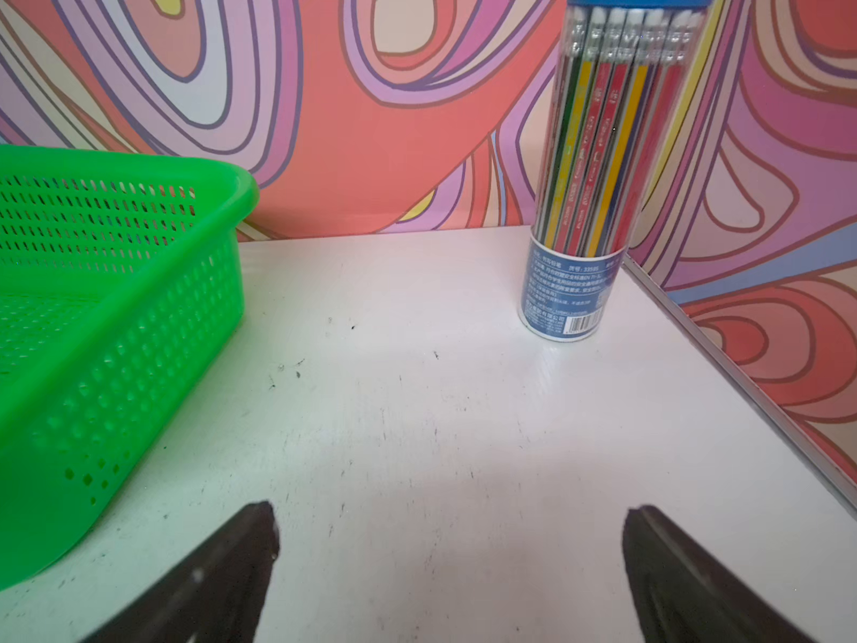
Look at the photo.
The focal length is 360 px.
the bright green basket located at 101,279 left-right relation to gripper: left
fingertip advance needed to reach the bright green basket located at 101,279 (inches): 9
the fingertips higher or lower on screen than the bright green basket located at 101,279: lower
